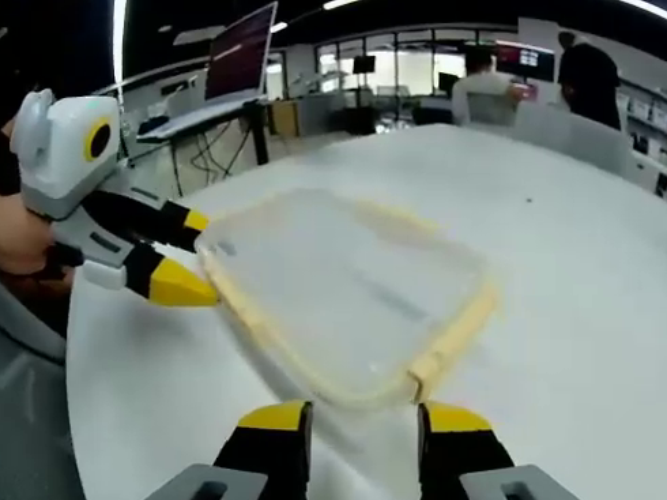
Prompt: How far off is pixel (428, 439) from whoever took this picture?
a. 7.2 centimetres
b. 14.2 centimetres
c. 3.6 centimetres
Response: a.

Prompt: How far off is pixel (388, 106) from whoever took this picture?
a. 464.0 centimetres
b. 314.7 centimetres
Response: a.

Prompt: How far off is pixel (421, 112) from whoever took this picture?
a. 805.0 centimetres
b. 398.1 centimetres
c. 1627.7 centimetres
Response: b.

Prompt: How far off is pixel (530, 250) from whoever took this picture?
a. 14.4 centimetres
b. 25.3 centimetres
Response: b.

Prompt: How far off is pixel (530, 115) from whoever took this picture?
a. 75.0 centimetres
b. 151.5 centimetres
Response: a.

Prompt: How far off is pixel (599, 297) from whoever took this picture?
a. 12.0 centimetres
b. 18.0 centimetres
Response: b.

